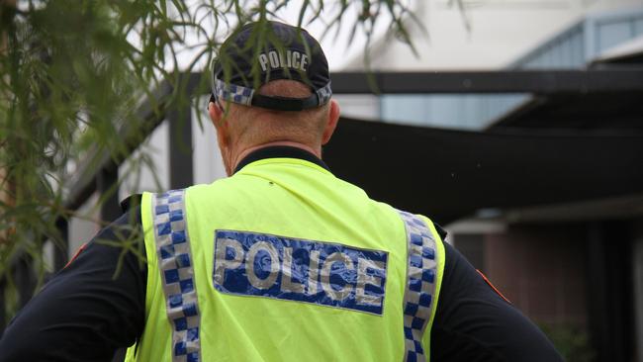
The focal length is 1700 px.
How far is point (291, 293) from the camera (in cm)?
255.6
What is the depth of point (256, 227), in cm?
259.1
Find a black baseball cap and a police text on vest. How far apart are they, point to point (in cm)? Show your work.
Black baseball cap: pixel (270, 64), depth ≈ 262.8 cm
Police text on vest: pixel (300, 270), depth ≈ 258.0 cm
Gap across the image ≈ 31.9 cm
Depth gap = 262.8 - 258.0 = 4.8 cm
Straight-line distance = √(gap across the image² + depth gap²) = √(31.9² + 4.8²) = 32.3 cm
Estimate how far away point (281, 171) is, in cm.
268.1
